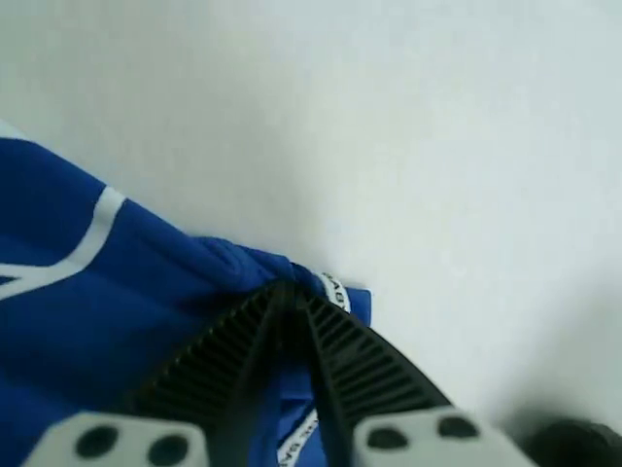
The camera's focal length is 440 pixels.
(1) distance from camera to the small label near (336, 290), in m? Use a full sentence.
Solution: Relative to the camera, the small label near (336, 290) sits at a depth of 0.125 meters.
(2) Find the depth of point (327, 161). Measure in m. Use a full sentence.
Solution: Relative to the camera, point (327, 161) sits at a depth of 0.122 meters.
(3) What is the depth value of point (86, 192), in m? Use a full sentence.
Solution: The depth of point (86, 192) is 0.105 meters.
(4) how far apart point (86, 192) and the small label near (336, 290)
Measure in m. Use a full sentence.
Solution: The actual distance between point (86, 192) and the small label near (336, 290) is close to 0.069 meters.
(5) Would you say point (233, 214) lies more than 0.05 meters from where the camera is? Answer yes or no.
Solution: yes
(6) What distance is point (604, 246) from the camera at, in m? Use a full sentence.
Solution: By my estimate, point (604, 246) is 0.152 meters from the camera.
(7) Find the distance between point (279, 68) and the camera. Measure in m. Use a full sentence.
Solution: By my estimate, point (279, 68) is 0.115 meters from the camera.
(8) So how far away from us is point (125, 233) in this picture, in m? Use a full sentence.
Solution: The range from the camera to point (125, 233) is 0.109 meters.
